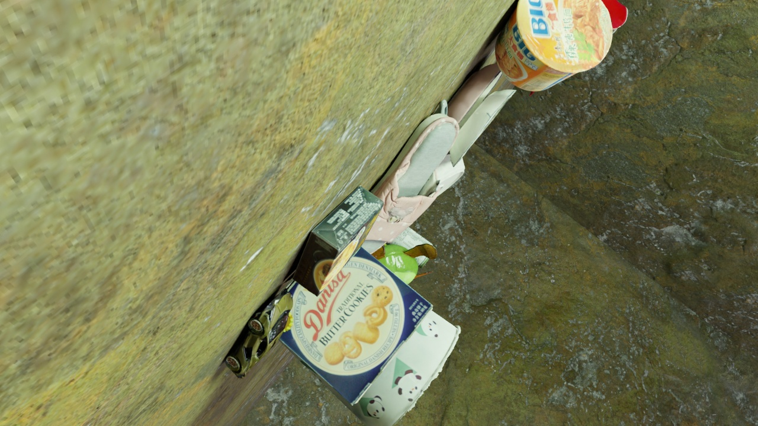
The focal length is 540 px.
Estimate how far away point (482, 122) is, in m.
1.030
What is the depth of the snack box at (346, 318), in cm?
79.4
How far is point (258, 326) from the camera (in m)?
0.712
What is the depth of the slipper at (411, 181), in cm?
84.5
